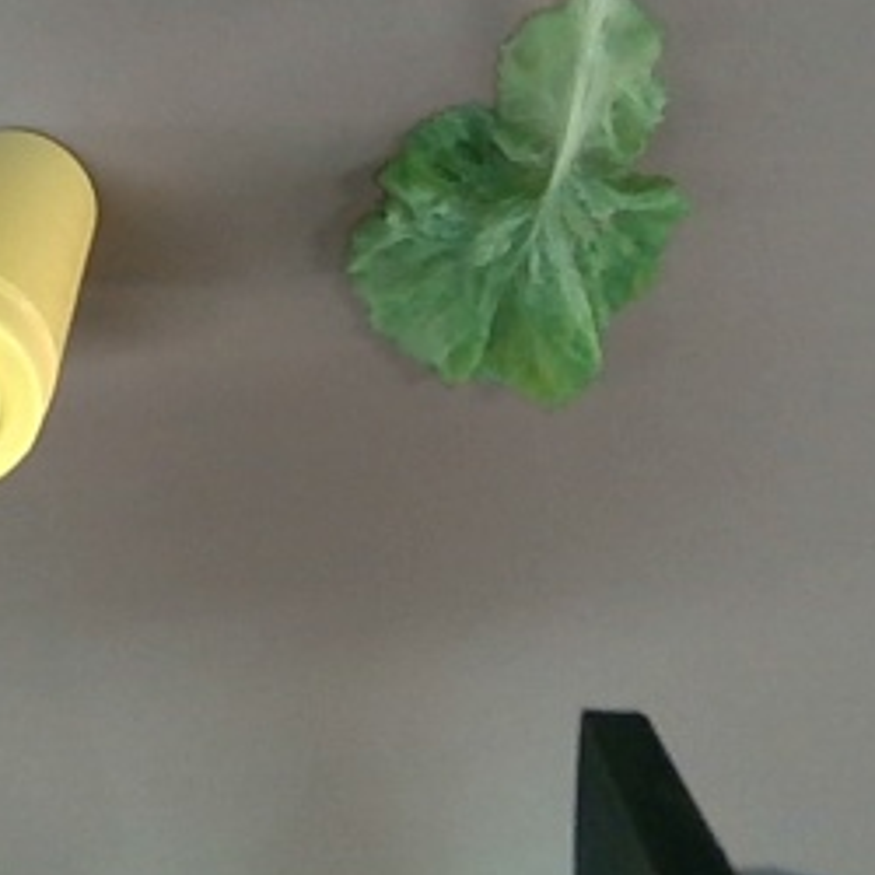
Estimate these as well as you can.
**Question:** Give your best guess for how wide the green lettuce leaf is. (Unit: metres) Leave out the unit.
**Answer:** 0.139

